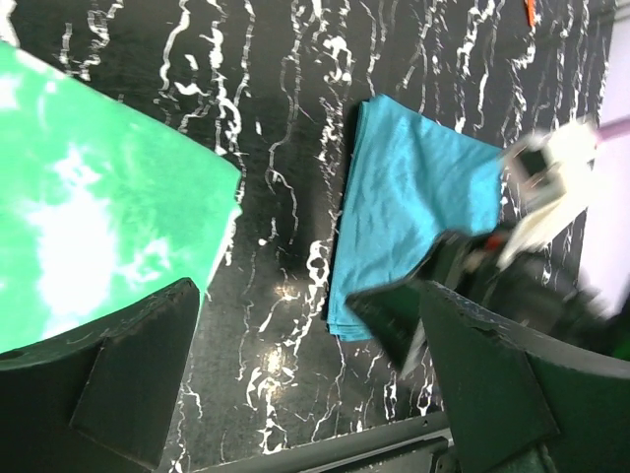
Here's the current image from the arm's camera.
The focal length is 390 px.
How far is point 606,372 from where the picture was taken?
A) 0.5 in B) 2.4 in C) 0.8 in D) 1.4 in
B
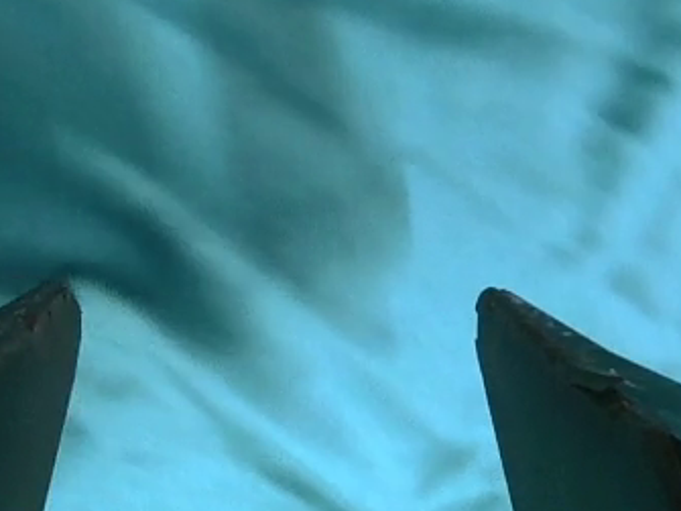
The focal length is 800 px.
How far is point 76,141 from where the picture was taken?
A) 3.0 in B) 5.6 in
B
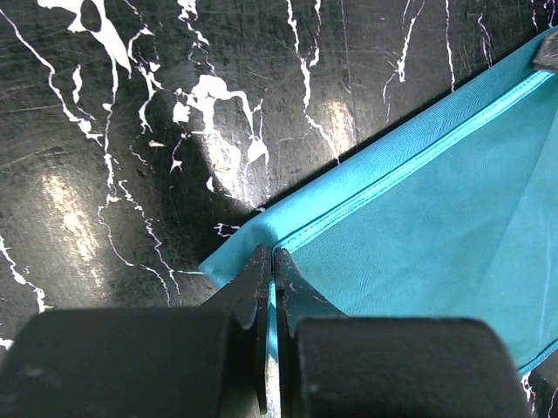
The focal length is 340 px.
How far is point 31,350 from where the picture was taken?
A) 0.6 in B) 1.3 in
B
